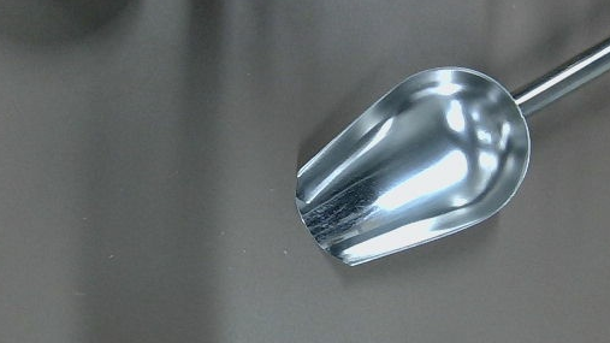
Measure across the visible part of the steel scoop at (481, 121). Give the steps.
Real span: about 8.4 cm
Endpoints: (441, 68), (523, 178)
Span in pixels = sqrt((523 - 441)^2 + (178 - 68)^2) = 137 px
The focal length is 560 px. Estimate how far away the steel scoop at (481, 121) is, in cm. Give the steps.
Depth = focal length * real span / span in pixels = 560 * 8.4 / 137 = 34.3 cm
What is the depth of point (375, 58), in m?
0.374
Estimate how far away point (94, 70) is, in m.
0.367
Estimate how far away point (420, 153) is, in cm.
34.8
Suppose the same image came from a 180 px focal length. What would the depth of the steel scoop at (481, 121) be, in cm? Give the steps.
Depth = focal length * real span / span in pixels = 180 * 8.4 / 137 = 11.0 cm
